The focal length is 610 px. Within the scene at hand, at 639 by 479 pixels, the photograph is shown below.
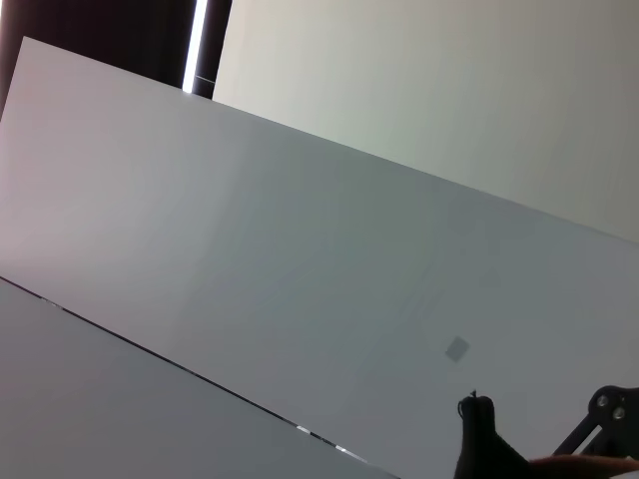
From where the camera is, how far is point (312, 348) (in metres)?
0.790

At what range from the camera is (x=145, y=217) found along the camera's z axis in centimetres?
84.4

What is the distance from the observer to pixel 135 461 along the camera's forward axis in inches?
27.31

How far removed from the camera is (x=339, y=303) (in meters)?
0.771

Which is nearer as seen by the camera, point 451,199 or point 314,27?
point 451,199

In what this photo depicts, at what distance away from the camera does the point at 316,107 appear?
1275 millimetres

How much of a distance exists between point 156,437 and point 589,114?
0.929m

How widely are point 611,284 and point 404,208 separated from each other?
24.0cm

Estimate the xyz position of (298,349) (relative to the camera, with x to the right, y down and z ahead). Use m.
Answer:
(-0.019, 0.141, 0.796)

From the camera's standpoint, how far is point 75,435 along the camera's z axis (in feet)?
2.312

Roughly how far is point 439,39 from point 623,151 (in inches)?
15.71

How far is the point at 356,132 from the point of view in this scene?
1251 mm

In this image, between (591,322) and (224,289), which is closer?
(591,322)

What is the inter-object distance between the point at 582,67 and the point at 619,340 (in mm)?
649

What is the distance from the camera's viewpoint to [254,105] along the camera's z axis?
1.335 m

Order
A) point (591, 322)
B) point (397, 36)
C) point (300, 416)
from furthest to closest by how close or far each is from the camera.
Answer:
point (397, 36) > point (300, 416) > point (591, 322)

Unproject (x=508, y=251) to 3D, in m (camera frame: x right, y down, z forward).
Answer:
(0.224, 0.011, 0.700)

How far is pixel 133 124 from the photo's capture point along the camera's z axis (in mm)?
833

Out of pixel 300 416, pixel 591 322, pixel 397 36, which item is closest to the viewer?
pixel 591 322

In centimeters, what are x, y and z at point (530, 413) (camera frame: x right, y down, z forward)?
(25.2, 19.9, 71.1)

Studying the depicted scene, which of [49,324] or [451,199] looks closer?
[451,199]

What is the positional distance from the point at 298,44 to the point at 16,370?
33.12 inches

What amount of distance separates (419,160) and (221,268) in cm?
55.9
